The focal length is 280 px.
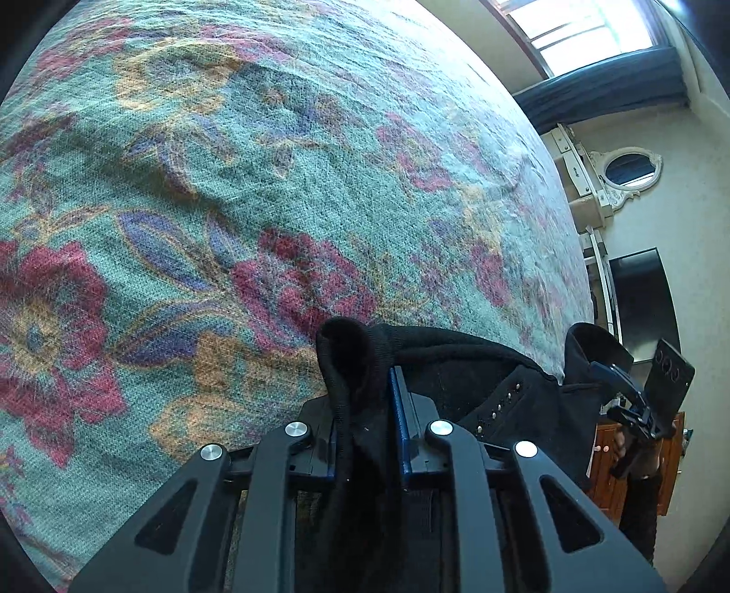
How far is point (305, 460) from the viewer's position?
6.8 centimetres

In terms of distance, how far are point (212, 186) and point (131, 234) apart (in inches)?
1.40

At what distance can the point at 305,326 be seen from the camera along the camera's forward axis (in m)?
0.103

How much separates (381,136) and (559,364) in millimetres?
389

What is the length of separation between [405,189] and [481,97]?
1.607ft

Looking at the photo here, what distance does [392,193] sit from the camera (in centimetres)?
15.2

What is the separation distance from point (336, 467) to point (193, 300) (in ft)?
0.220

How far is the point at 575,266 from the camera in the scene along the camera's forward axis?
0.657 m

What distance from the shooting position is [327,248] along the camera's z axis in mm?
116

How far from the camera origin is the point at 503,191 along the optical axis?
0.301m

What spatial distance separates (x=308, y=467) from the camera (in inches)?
2.56

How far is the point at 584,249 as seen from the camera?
5.904ft

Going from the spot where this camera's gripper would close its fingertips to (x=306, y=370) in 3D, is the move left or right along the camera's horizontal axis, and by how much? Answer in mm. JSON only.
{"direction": "left", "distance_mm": 22}

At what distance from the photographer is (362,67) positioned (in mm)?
169

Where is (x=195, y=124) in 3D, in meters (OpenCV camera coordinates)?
(-0.071, -0.076, 0.083)

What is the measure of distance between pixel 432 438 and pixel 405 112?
0.752 feet

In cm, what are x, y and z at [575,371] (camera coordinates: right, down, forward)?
(32.8, 10.3, 33.5)

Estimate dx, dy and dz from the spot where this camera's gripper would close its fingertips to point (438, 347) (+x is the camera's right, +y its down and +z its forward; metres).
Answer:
(0.037, -0.013, 0.005)

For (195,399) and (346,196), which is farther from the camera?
(346,196)

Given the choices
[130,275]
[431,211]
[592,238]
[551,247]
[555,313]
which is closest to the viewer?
[130,275]

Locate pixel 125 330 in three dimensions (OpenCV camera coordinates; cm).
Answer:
(-7.3, 0.8, 6.1)

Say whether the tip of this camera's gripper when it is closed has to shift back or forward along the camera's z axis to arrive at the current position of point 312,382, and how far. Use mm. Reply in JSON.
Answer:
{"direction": "back", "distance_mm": 30}

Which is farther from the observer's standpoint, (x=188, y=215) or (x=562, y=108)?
(x=562, y=108)

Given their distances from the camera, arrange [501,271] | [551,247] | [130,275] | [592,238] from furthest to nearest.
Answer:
[592,238] > [551,247] > [501,271] > [130,275]

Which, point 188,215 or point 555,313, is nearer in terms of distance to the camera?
point 188,215

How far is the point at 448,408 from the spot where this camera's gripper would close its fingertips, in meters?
0.049

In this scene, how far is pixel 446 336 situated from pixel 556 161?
3.027 meters
